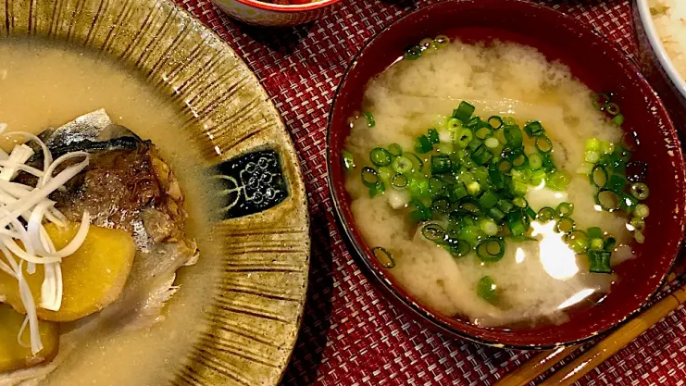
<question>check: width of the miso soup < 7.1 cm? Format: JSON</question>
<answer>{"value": false}</answer>
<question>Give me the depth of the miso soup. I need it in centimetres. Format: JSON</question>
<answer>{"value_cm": 41.6}</answer>
